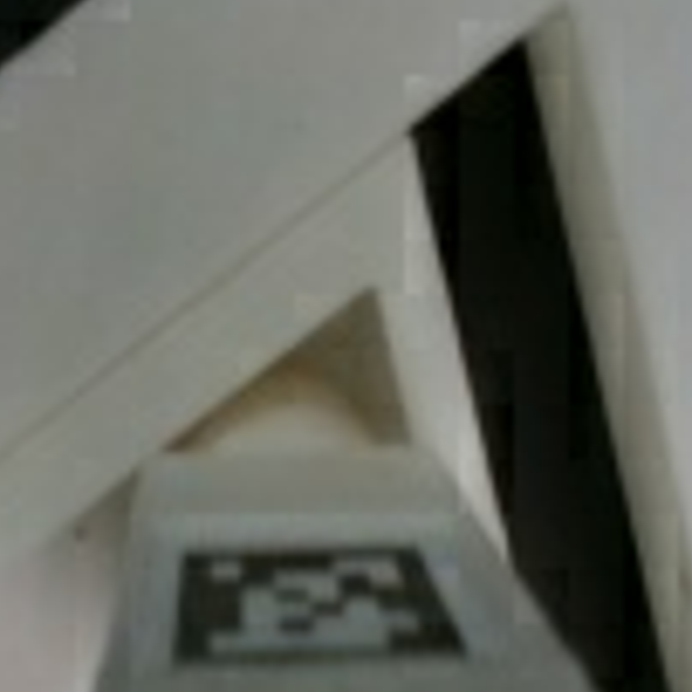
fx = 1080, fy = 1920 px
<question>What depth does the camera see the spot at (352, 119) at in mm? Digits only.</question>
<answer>110</answer>
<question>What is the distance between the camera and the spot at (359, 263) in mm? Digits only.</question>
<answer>112</answer>
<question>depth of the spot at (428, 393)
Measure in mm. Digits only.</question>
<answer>114</answer>
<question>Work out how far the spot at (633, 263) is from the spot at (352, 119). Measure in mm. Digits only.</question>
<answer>29</answer>
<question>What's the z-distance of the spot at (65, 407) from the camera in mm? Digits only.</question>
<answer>112</answer>
